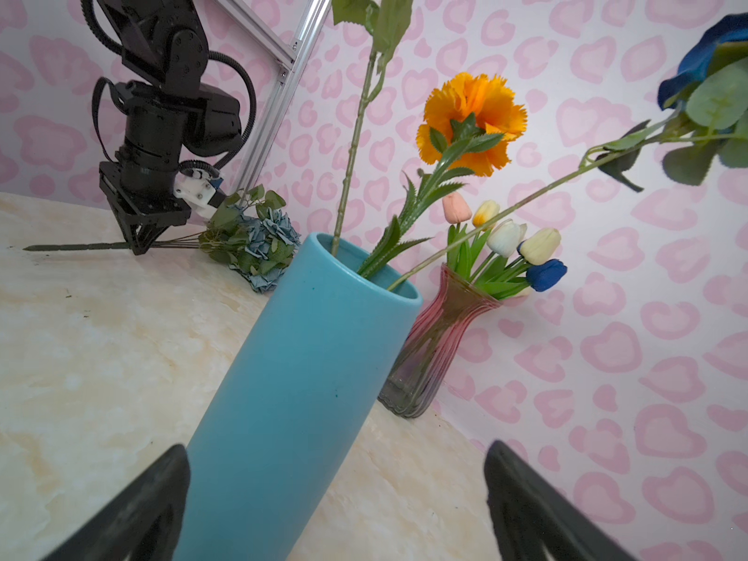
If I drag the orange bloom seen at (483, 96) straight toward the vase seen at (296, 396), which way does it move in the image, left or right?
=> left
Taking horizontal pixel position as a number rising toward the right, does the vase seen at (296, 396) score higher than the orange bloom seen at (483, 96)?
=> no
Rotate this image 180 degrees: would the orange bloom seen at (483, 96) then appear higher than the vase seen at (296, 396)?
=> no
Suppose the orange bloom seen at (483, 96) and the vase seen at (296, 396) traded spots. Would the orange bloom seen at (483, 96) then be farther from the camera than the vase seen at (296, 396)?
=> no
